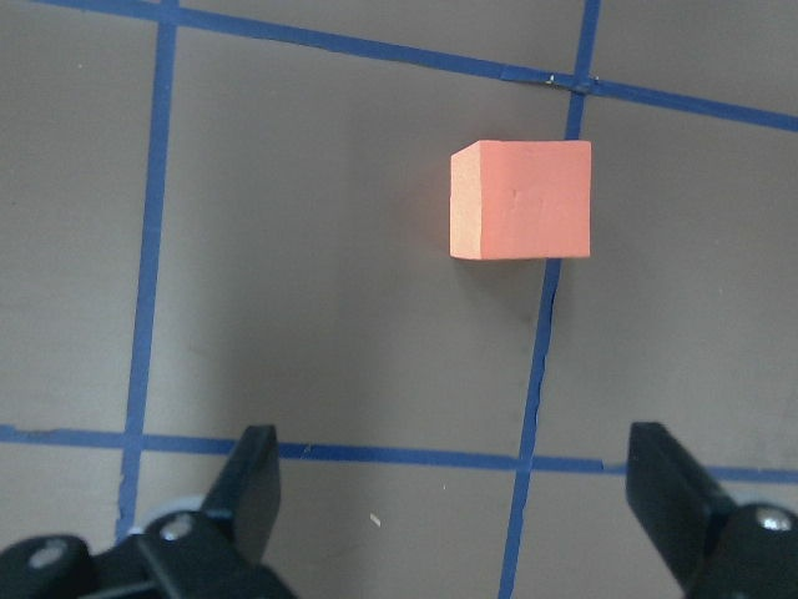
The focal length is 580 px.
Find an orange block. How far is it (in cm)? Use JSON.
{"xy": [519, 205], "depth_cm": 29.9}
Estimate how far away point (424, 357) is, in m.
0.361
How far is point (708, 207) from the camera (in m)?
0.381
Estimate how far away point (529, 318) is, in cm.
36.9
